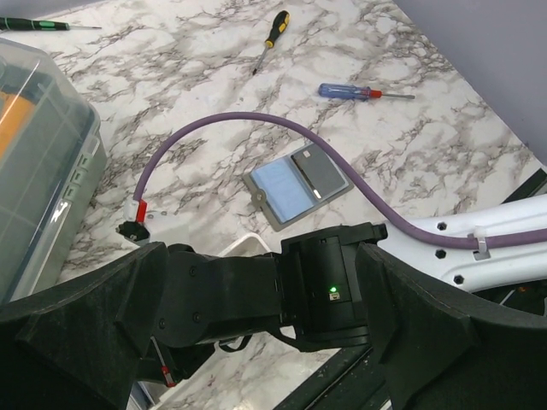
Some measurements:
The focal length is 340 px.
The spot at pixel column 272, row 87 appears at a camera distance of 60.2cm.
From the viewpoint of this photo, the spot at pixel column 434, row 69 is 70.4cm away.
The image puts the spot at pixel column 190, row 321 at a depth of 19.5cm.
